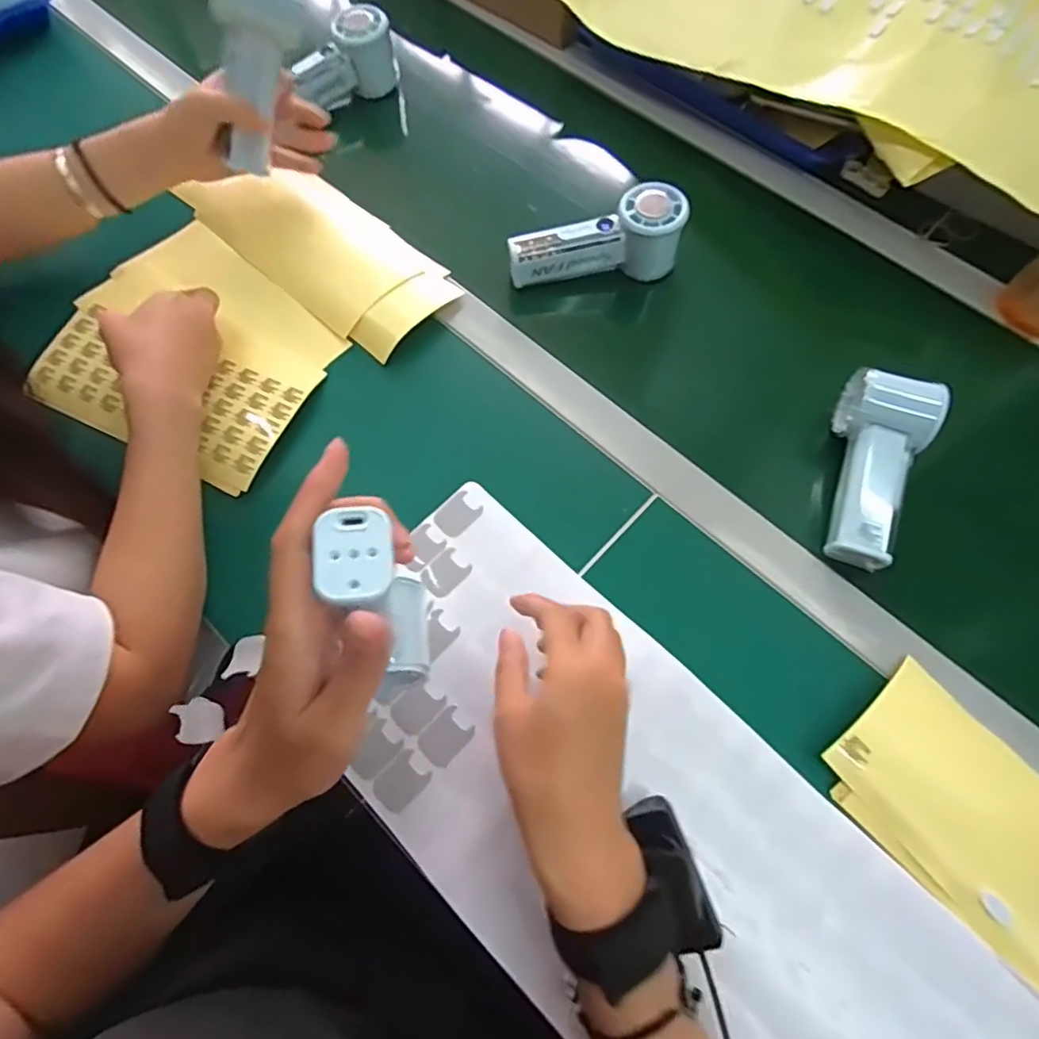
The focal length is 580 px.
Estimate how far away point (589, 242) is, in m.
0.49
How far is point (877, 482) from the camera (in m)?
0.41
